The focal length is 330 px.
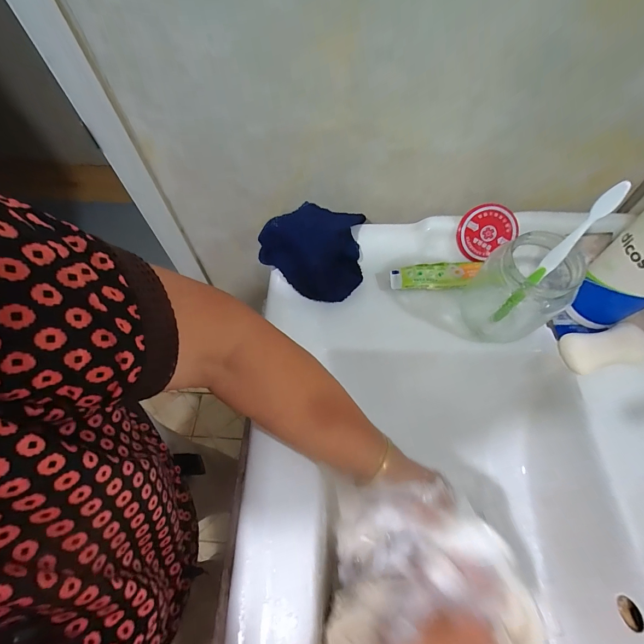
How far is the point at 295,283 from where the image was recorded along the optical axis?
400 mm

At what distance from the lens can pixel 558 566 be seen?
373 millimetres

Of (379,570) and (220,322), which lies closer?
(220,322)

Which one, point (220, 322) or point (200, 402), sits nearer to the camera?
point (220, 322)

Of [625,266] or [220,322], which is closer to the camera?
[220,322]

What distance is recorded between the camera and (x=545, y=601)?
36.9 cm

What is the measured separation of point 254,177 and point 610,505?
0.54 metres

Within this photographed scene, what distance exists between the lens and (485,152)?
39.8 centimetres

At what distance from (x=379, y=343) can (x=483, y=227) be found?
0.637ft

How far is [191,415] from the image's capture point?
49.52 inches

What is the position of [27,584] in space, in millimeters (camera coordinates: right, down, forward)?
(-134, 119, 152)

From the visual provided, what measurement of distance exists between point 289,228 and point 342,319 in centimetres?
12.4

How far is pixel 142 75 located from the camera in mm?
334

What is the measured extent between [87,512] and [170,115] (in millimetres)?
381

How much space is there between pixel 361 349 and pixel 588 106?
353 millimetres

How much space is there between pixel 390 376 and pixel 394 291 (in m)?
0.10

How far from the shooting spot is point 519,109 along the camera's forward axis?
1.171 feet

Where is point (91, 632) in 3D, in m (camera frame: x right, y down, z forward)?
(-0.136, 0.184, 0.198)

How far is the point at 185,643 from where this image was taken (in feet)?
1.80

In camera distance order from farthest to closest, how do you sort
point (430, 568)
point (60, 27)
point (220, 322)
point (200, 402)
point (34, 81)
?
1. point (200, 402)
2. point (34, 81)
3. point (60, 27)
4. point (430, 568)
5. point (220, 322)

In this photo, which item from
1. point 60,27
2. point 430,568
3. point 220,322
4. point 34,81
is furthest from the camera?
point 34,81

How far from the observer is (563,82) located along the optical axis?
0.34 m

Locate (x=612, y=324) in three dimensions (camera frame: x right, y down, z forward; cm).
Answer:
(32.8, 0.2, 37.8)
